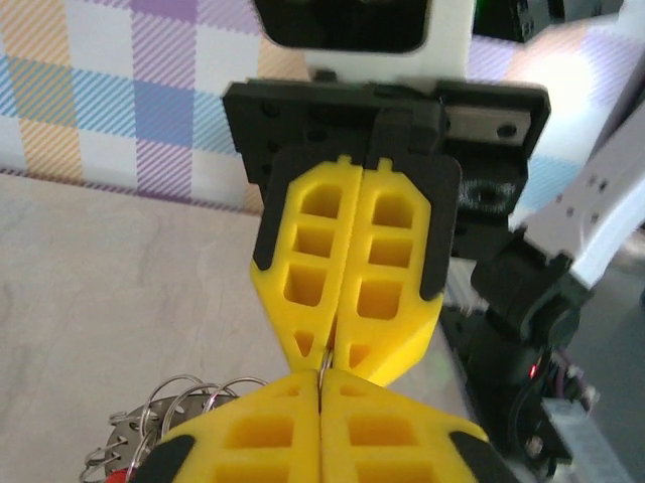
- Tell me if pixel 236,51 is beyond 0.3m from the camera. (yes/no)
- Yes
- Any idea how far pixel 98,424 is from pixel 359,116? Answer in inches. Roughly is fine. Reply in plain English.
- Going straight from pixel 98,424 to pixel 359,116 covers 12in.
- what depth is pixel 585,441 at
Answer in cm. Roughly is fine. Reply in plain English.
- The depth of pixel 585,441 is 36cm.
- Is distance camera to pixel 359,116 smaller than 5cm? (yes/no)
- No
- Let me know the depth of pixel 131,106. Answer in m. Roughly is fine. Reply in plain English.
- Pixel 131,106 lies at roughly 0.59m from the camera.
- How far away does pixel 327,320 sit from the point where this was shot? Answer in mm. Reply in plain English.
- The estimated depth of pixel 327,320 from the camera is 96mm.
